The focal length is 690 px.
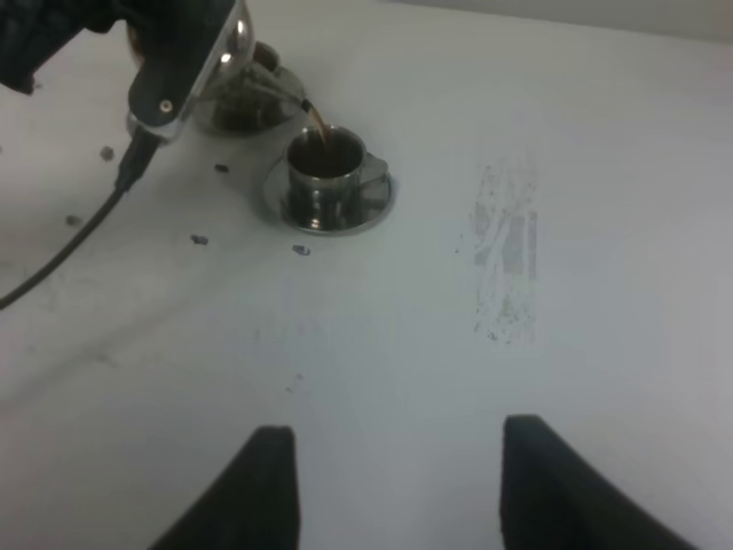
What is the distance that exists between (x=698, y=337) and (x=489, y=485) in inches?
7.02

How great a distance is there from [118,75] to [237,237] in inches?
8.65

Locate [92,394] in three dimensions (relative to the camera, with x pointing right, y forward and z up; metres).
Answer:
(-0.156, 0.399, -0.066)

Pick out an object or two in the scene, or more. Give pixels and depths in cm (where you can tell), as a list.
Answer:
- teapot [227, 44]
- steel teacup [328, 173]: 49.2 cm

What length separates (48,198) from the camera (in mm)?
497

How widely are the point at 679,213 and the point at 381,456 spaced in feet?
0.992

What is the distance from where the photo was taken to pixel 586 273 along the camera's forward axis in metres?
0.477

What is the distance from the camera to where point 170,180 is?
20.29 inches

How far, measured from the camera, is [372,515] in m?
0.362

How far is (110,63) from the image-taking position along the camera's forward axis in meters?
0.605

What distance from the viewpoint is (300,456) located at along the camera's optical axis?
1.249 ft

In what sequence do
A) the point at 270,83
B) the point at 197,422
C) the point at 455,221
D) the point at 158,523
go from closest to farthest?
the point at 158,523 < the point at 197,422 < the point at 455,221 < the point at 270,83

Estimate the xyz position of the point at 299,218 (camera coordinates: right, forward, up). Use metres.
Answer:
(-0.046, 0.487, 0.043)

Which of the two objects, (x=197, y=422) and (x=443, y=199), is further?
(x=443, y=199)

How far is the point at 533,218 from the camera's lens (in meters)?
0.509

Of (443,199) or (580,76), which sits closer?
(443,199)

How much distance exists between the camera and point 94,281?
17.77 inches

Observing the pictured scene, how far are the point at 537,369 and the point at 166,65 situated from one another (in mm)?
271
